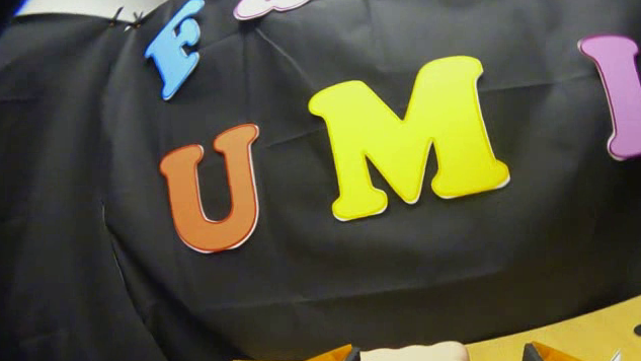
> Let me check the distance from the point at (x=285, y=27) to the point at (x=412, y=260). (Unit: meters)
0.642 meters
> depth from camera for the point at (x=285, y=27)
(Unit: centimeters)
69.1 centimeters
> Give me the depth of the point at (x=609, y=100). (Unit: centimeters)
41.2 centimeters
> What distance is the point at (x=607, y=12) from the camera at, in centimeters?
42.0 centimeters
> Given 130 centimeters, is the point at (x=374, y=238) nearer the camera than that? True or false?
true
